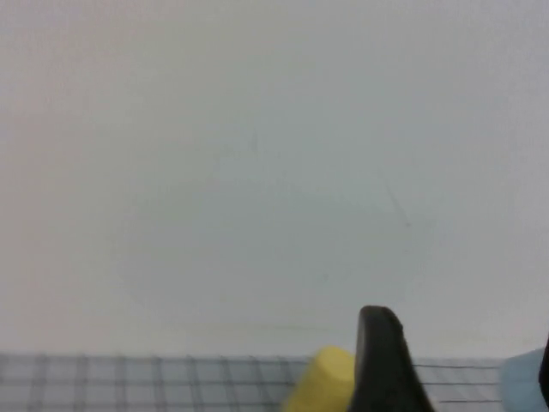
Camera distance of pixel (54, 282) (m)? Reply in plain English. The estimated depth of pixel (54, 282) from the camera is 0.657 m.
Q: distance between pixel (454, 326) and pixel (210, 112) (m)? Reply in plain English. The direct distance between pixel (454, 326) and pixel (210, 112) works out to 0.560 m.
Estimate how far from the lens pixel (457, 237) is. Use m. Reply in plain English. The depth of pixel (457, 237) is 0.810 m.
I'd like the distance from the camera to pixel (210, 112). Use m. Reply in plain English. The distance between the lens and pixel (210, 112) is 0.616 m.
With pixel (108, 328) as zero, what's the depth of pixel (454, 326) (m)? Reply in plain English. From the viewpoint, pixel (454, 326) is farther than pixel (108, 328) by approximately 0.189 m.
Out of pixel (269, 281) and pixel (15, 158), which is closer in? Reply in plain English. Looking at pixel (269, 281) and pixel (15, 158), what sits nearer the lens is pixel (15, 158).
